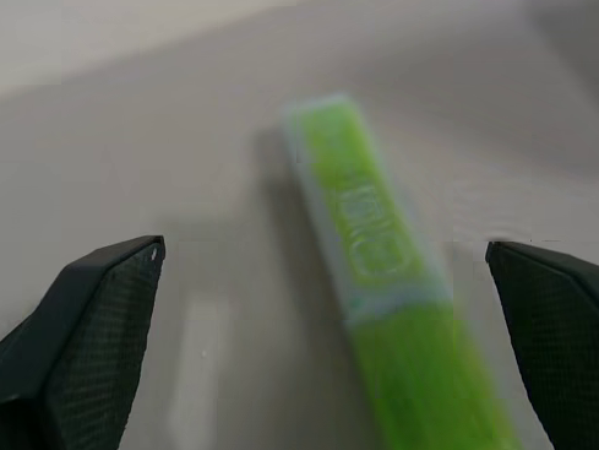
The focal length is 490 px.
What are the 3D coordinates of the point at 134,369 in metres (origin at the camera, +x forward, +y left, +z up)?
(0.085, 0.029, -0.026)

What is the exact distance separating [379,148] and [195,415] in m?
0.09

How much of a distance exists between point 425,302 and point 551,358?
3.4cm

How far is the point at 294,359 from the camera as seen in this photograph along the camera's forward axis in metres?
0.11

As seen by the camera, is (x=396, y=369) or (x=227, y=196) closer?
(x=396, y=369)

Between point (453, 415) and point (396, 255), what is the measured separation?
1.57 inches

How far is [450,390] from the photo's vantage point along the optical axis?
0.10m

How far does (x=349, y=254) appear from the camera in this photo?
4.83 inches

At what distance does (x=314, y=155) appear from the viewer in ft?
0.48

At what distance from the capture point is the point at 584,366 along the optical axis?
0.231 ft

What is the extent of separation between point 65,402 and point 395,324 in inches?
2.74

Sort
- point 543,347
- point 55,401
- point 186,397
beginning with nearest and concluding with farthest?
point 55,401
point 543,347
point 186,397

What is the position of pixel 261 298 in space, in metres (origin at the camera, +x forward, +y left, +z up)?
(0.126, 0.010, -0.019)

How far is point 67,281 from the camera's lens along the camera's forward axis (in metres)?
0.07

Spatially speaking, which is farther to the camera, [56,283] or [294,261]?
[294,261]

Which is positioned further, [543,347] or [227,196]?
[227,196]

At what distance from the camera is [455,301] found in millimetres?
115

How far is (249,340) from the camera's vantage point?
0.391ft

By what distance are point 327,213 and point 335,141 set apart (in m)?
0.03

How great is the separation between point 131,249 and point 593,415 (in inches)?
3.10

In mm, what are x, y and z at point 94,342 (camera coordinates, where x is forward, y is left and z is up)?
(69, 29, -17)

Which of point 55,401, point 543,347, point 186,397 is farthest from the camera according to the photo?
point 186,397

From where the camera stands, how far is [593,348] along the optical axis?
69 millimetres
